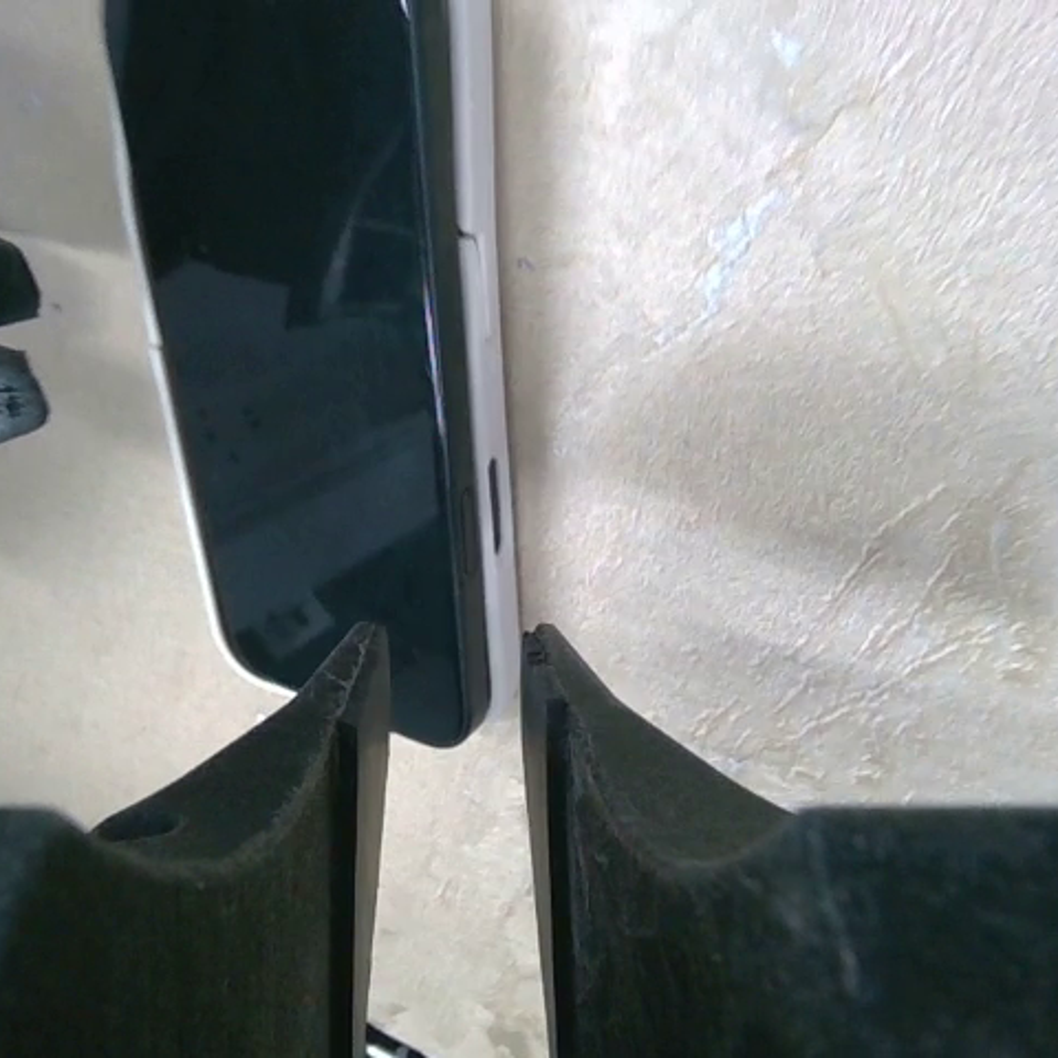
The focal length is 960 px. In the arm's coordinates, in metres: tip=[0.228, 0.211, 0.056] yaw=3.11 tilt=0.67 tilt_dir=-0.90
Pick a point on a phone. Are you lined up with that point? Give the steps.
Phone: at (300, 109)
Going straight down, the gripper lands at: (564, 540)
Gap right in the picture ≈ -0.042 m
Gap up in the picture ≈ 0.078 m
Picture right, in the arm's axes = (cos(yaw), sin(yaw)) = (cos(3.11), sin(3.11)) = (-1.000, 0.032)
Picture up, in the arm's axes = (-sin(yaw), cos(yaw)) = (-0.032, -1.000)
Move = gap right * picture right + gap up * picture up = -0.042 * (-1.000, 0.032) + 0.078 * (-0.032, -1.000) = (0.040, -0.079) m
Goal = tip + move = (0.228, 0.211) + (0.040, -0.079) = (0.268, 0.132) m
Length of the move = sqrt(0.040^2 + (-0.079)^2) = 0.089 m
Lined up (within 0.02 m)? 0.089 >= 0.02, so no
